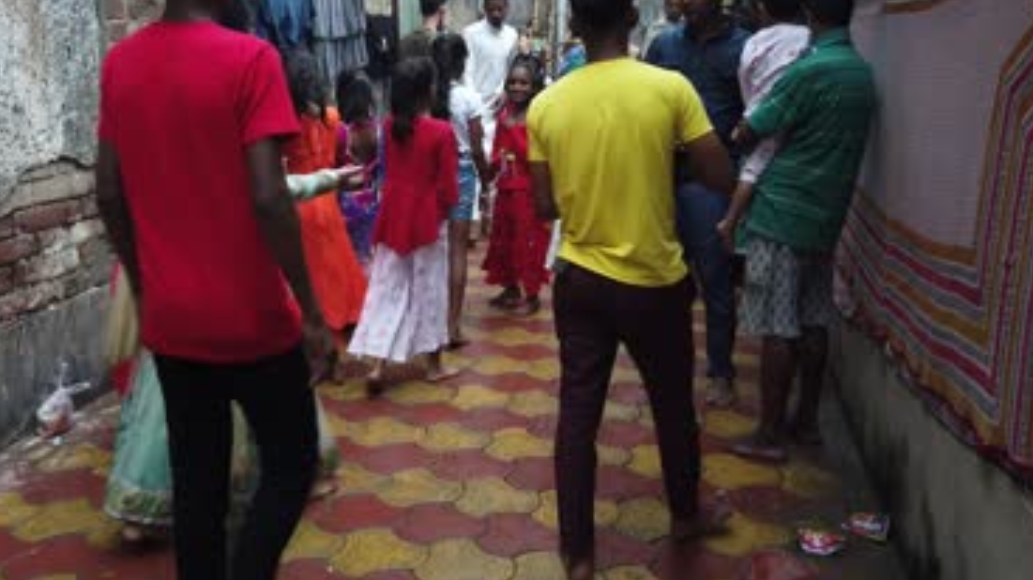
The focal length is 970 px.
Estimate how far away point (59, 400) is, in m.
4.098
